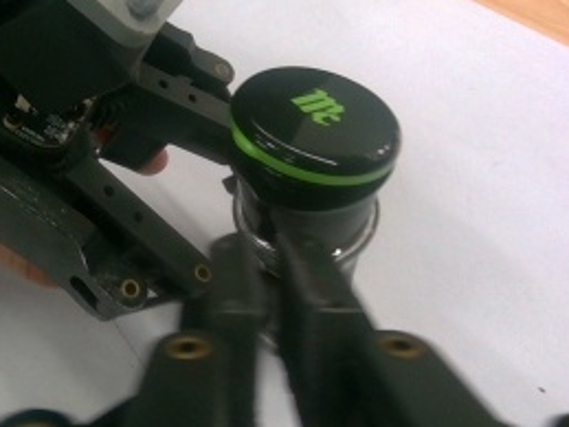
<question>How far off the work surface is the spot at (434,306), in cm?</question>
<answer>0.0 cm</answer>
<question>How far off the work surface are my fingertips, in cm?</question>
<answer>9.1 cm</answer>
